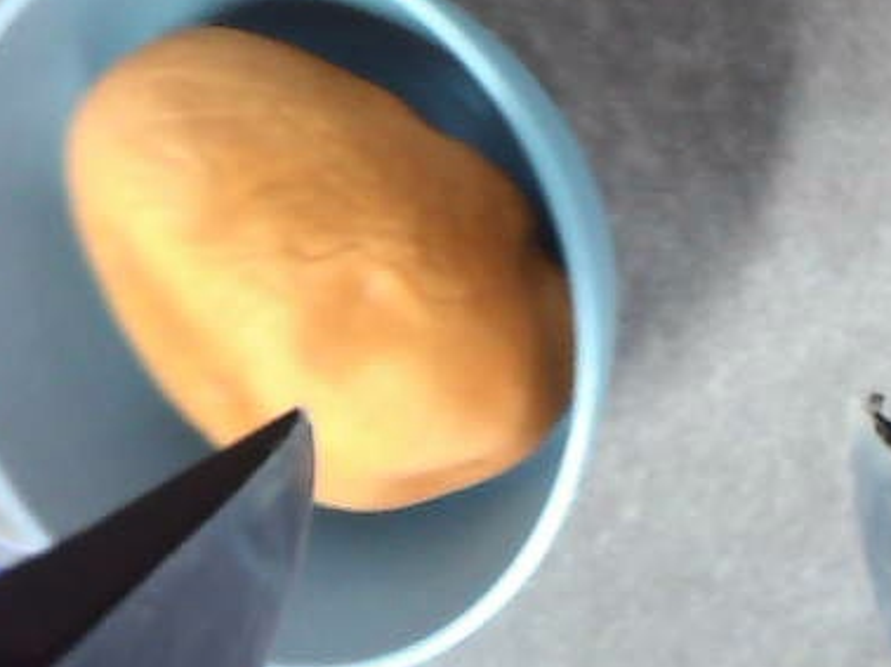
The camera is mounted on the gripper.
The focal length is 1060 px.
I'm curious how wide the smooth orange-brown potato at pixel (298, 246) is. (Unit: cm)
6.4 cm
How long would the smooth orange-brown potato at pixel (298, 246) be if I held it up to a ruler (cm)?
9.1 cm end to end.
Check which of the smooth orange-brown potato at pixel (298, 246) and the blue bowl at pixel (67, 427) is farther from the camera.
I think the blue bowl.
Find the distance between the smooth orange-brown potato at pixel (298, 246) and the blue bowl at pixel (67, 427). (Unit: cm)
Somewhere around 7.3 cm.
